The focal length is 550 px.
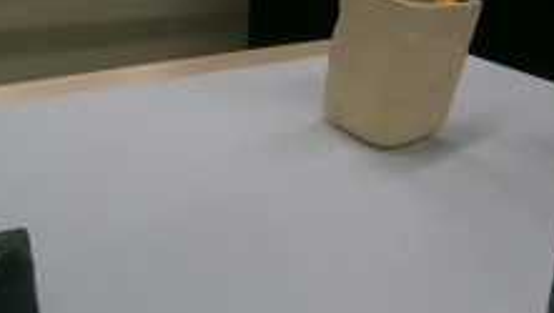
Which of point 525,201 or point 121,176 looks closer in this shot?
point 121,176

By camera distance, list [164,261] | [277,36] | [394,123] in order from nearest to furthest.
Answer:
[164,261]
[394,123]
[277,36]

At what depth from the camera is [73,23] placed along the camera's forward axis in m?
1.563

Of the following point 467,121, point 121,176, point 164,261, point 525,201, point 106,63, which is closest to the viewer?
point 164,261

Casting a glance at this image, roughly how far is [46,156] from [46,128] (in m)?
0.042

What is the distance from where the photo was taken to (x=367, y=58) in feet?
1.332

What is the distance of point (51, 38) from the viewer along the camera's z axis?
60.52 inches

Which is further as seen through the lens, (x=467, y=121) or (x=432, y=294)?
(x=467, y=121)

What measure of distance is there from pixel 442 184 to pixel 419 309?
0.143 metres

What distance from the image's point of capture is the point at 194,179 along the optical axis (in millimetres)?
351

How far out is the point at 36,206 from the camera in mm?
299

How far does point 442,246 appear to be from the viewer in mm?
318

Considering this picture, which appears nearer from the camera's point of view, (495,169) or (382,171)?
(382,171)

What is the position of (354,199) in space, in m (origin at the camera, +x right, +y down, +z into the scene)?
(0.049, 0.028, 0.354)

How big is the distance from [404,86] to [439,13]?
0.052 m

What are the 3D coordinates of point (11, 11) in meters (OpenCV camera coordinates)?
(-0.704, -0.383, 1.433)

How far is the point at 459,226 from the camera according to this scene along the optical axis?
341 mm

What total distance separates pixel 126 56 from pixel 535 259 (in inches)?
62.37

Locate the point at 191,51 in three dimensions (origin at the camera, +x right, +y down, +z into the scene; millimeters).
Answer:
(-296, -357, 1896)

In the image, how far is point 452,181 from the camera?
0.394 metres

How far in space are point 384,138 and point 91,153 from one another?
0.701 ft

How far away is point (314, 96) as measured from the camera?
51.5 cm

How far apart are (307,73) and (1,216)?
1.174 ft
